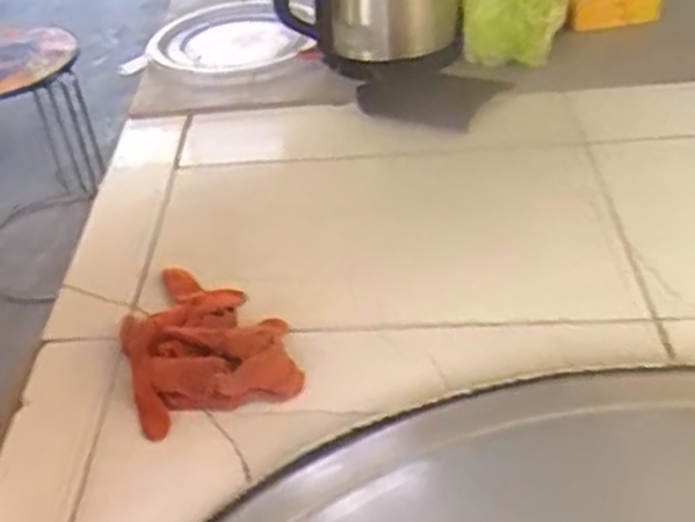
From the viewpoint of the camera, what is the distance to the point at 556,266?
75.6cm

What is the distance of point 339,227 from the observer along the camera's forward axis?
798 mm

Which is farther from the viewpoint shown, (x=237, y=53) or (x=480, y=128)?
(x=237, y=53)

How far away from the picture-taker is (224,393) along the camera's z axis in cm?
60.9

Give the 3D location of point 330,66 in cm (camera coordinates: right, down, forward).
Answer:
(-1.9, -20.9, 97.0)

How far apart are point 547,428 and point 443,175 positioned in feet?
1.120

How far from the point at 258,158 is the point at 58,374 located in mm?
327

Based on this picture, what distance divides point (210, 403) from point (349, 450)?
0.357ft

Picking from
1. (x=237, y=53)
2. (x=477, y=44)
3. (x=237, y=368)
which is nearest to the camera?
(x=237, y=368)

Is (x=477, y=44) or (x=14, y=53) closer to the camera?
(x=477, y=44)

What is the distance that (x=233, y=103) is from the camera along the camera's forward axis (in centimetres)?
97.3

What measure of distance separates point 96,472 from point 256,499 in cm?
12.3

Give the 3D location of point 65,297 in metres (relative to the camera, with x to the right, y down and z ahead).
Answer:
(-0.233, 0.030, 0.732)

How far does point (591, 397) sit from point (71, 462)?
345mm

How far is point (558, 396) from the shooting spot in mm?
589

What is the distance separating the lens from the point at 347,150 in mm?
883

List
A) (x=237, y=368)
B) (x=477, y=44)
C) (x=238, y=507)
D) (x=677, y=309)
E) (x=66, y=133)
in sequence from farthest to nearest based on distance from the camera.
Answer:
(x=66, y=133), (x=477, y=44), (x=677, y=309), (x=237, y=368), (x=238, y=507)

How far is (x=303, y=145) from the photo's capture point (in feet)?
2.950

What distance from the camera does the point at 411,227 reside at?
804mm

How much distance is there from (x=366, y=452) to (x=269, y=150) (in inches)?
16.41

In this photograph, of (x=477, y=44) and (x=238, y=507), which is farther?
(x=477, y=44)

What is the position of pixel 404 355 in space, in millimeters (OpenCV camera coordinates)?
(40, 68, 658)

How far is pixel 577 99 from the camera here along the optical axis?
3.004 feet
